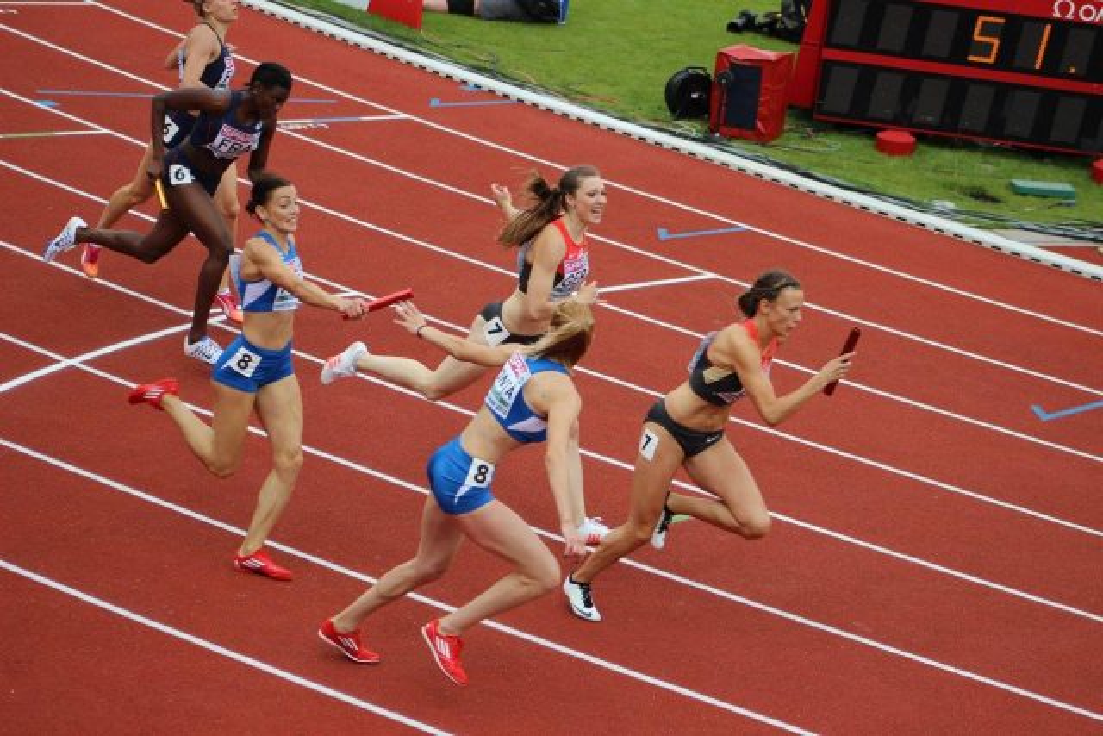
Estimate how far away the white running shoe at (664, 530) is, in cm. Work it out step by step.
Edge pixels: (669, 508), (655, 548)
Actual size parallel to the image plane: about 22.6 cm
Size in pixels = sqrt((669 - 655)^2 + (548 - 508)^2) = 42 px
Focal length: about 3200 px
Distance = focal length * actual size / size in pixels = 3200 * 22.6 / 42 = 1721.9 cm
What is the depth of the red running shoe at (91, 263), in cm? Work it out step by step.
Edge pixels: (91, 244), (88, 277)
Actual size parallel to the image plane: about 22.7 cm
Size in pixels = sqrt((91 - 88)^2 + (277 - 244)^2) = 33 px
Distance = focal length * actual size / size in pixels = 3200 * 22.7 / 33 = 2201.2 cm
